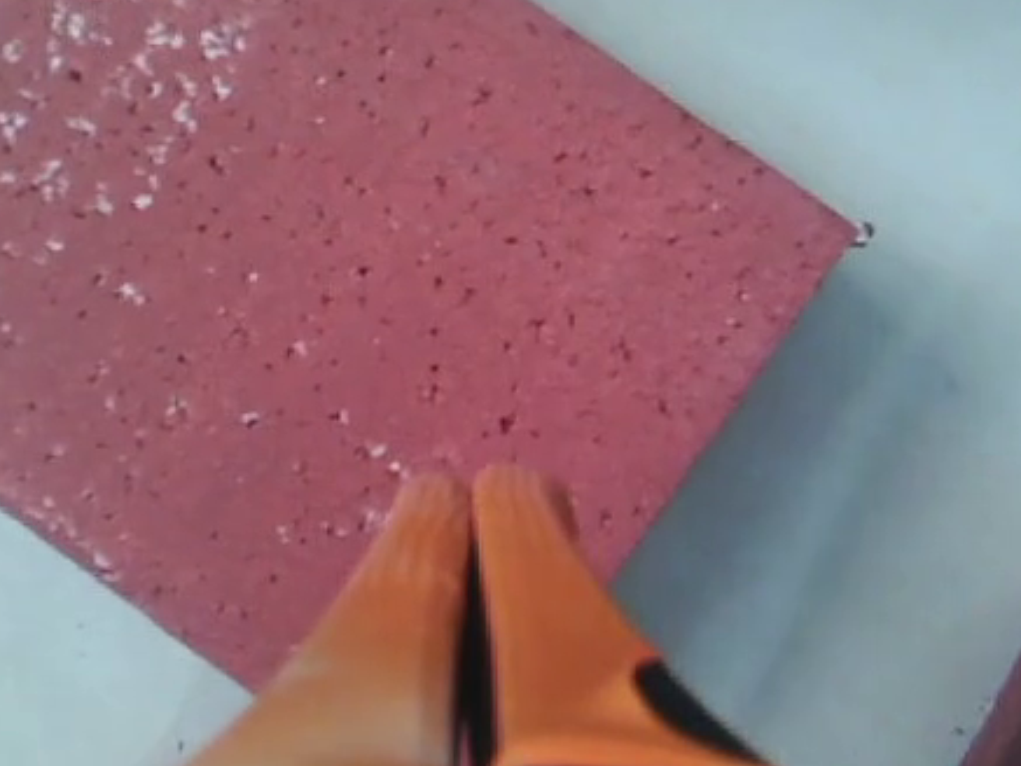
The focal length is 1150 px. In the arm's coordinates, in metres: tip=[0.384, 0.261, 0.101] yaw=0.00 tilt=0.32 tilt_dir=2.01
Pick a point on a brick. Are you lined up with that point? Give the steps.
Brick: pixel (209, 164)
Going straight down, the gripper lands at: (530, 422)
Gap right in the image ≈ -0.054 m
Gap up in the image ≈ 0.040 m
Image right, in the arm's axes = (cos(yaw), sin(yaw)) = (cos(0.00), sin(0.00)) = (1.000, 0.000)
Image up, in the arm's axes = (-sin(yaw), cos(yaw)) = (0.000, 1.000)
Move = gap right · image right + gap up · image up = -0.054 · (1.000, 0.000) + 0.040 · (0.000, 1.000) = (-0.054, 0.040) m
Target = tip + move = (0.384, 0.261) + (-0.054, 0.040) = (0.330, 0.301) m
Length of the move = √((-0.054)² + 0.040²) = 0.067 m
Lined up (within 0.02 m)? 0.067 ≥ 0.02, so no
